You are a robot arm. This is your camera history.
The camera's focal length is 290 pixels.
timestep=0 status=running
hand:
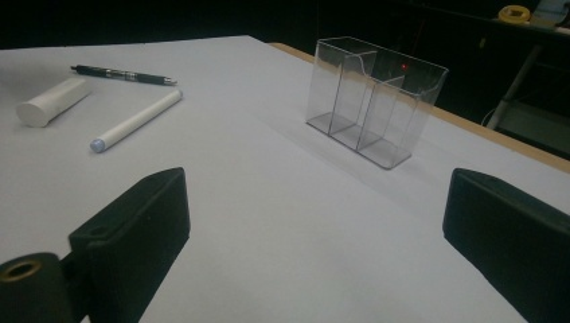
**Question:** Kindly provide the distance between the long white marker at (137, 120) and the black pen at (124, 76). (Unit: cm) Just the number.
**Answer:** 14.4

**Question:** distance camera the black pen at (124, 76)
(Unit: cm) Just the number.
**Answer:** 41.3

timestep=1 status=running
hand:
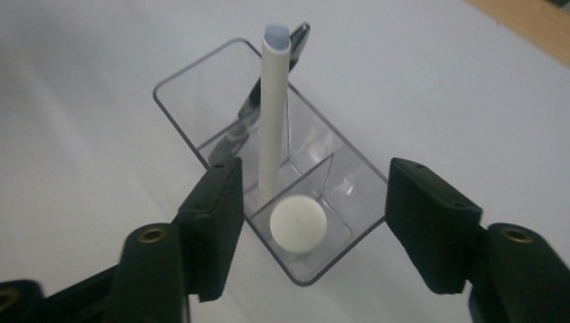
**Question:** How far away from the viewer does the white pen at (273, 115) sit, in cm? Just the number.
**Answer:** 14.7

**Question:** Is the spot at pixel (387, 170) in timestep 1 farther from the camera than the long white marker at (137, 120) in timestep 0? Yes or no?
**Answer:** no

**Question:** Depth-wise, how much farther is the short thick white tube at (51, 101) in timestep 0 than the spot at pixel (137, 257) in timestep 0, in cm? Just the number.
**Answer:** 24.0

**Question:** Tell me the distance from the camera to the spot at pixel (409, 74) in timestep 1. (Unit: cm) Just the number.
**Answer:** 28.4

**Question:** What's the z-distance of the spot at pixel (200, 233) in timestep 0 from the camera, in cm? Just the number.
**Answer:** 21.1

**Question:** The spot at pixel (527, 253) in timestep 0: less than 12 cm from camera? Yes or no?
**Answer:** yes

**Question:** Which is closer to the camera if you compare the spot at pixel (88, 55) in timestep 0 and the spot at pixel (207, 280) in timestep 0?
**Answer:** spot at pixel (207, 280) in timestep 0

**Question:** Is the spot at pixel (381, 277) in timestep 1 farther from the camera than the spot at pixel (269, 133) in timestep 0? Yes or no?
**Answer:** no

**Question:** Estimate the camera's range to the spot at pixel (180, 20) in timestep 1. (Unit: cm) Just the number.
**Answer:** 31.7

